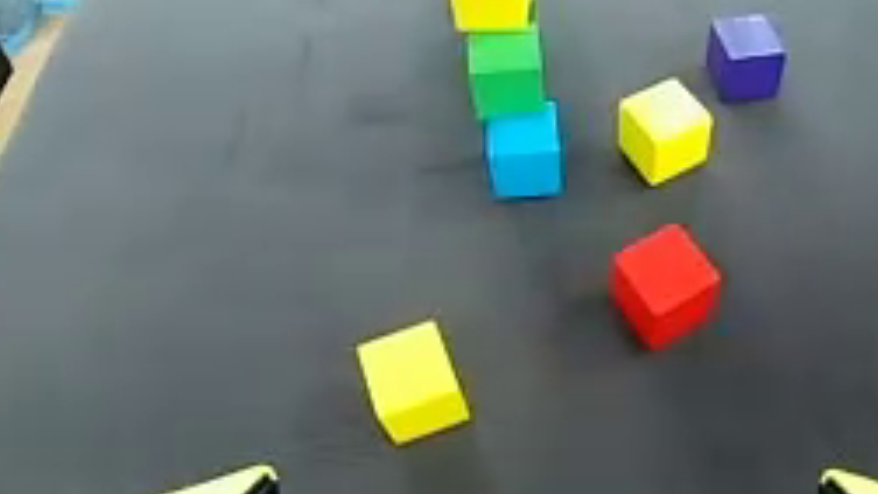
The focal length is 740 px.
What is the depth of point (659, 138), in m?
0.310
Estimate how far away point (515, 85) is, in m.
0.307
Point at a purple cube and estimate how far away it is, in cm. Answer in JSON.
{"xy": [739, 54], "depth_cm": 33.9}
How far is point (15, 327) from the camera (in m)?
0.302
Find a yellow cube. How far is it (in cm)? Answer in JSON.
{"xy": [414, 387], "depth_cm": 24.9}
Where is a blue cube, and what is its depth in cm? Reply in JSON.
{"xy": [522, 141], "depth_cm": 31.2}
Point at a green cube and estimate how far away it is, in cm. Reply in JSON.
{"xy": [498, 57], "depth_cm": 30.4}
